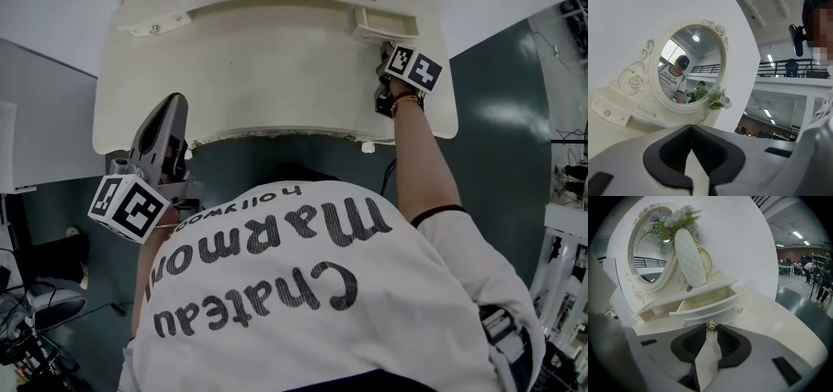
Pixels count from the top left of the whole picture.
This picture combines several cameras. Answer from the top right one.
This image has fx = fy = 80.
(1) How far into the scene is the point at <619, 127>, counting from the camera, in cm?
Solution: 20.3 centimeters
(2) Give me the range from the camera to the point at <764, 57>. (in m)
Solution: 3.635 meters
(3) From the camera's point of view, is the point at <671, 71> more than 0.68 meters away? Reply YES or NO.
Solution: NO
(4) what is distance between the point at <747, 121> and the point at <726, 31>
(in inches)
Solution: 197.2 inches
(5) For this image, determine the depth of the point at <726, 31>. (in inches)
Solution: 22.8 inches
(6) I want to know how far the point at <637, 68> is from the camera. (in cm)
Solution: 28.6 centimeters
